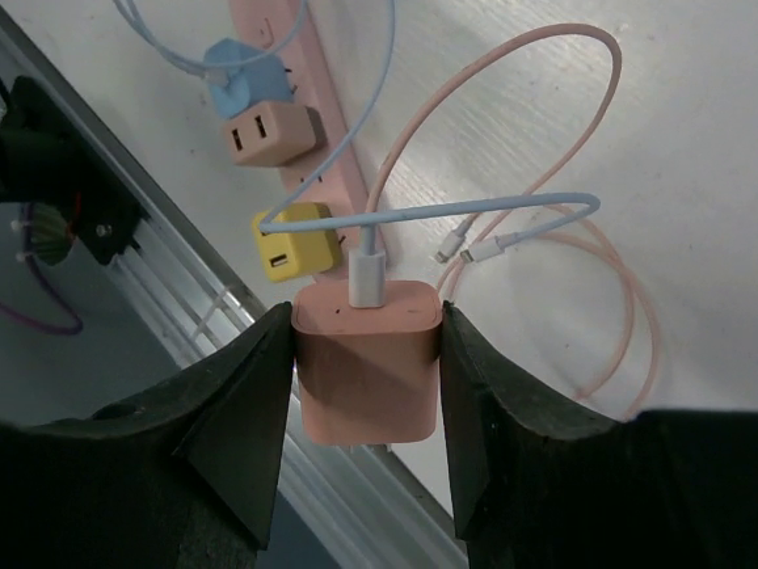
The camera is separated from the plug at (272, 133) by 27.5 cm.
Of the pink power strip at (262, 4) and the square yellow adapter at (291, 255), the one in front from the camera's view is the square yellow adapter.
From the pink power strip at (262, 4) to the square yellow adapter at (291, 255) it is 16.7 cm.
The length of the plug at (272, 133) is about 5.7 cm.
